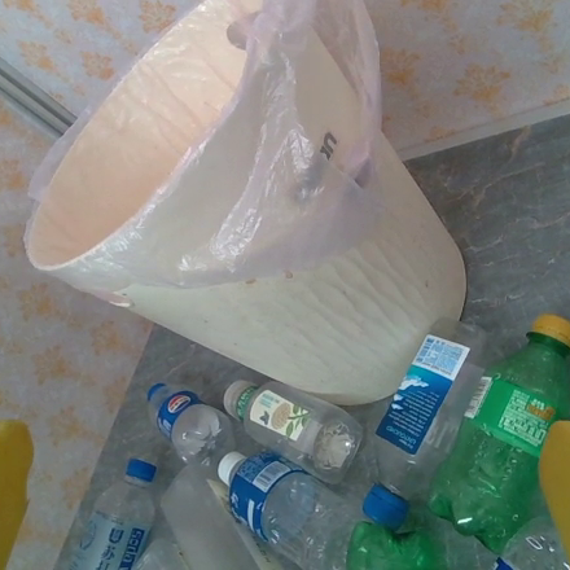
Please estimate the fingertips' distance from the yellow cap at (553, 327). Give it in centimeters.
32.0 cm, roughly.
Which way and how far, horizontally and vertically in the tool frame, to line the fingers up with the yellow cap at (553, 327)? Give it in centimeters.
Move 18.7 cm to the right and 12.7 cm down.
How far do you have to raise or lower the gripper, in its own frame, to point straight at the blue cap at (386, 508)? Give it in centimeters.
The up/down move of the end effector in its own frame that lines it up with the blue cap at (386, 508) is 25.2 cm down.
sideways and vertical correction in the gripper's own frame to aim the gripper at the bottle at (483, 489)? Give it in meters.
To line the gripper up with the bottle at (483, 489) in its own frame, it should move 0.125 m to the right and 0.202 m down.
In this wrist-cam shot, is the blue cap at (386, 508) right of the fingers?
Yes
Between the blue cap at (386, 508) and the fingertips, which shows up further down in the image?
In the image, the blue cap at (386, 508) appears further down.
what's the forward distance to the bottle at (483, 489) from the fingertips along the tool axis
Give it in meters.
It's 0.154 m.
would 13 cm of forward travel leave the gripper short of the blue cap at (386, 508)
Yes
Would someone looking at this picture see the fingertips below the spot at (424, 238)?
Yes.
